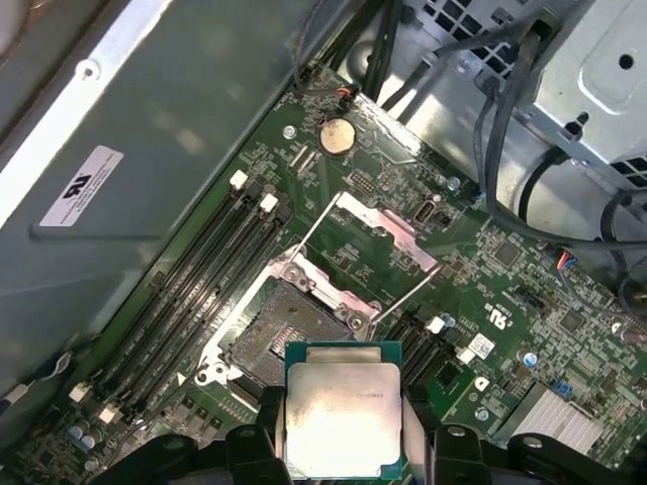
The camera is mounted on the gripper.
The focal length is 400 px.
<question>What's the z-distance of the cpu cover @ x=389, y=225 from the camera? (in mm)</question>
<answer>238</answer>
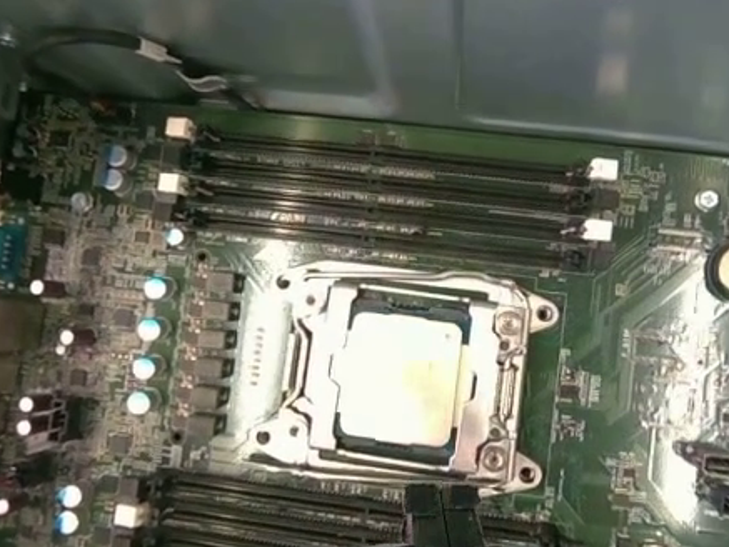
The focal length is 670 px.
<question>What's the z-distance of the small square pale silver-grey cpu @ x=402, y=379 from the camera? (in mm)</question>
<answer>228</answer>
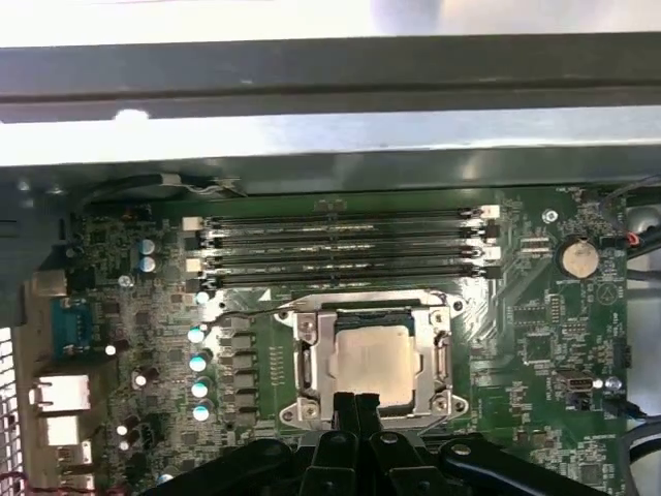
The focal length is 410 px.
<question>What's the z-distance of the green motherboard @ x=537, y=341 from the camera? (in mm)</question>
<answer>225</answer>
